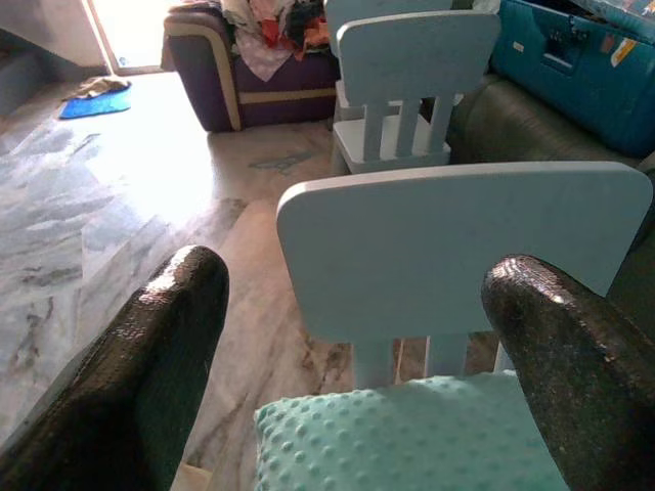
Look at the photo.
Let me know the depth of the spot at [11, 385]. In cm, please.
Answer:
Around 97.0 centimetres.
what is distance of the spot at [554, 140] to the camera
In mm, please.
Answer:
881 millimetres, roughly.
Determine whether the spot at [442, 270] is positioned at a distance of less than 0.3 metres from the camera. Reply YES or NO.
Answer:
NO.
